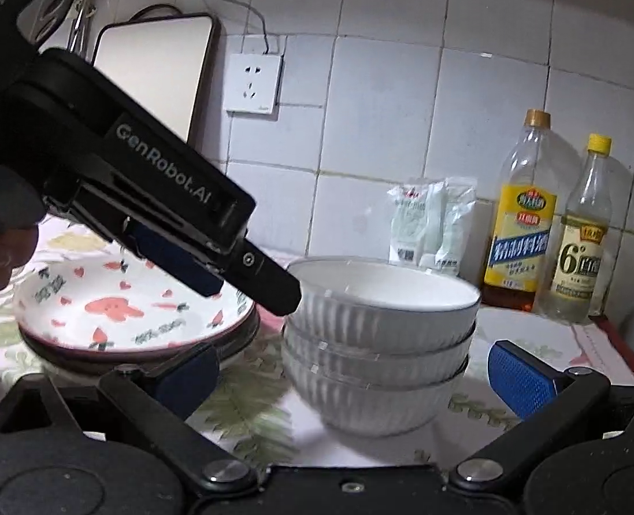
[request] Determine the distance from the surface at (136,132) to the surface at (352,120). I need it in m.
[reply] They're about 0.512 m apart.
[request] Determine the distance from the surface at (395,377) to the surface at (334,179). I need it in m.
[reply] They're about 0.436 m apart.
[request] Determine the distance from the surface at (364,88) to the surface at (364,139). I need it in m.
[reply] They're about 0.072 m apart.
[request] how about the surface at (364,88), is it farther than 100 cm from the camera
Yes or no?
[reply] No
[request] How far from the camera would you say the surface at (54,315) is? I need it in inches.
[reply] It's about 11.8 in away.
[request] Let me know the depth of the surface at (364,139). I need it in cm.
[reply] Close to 58.4 cm.
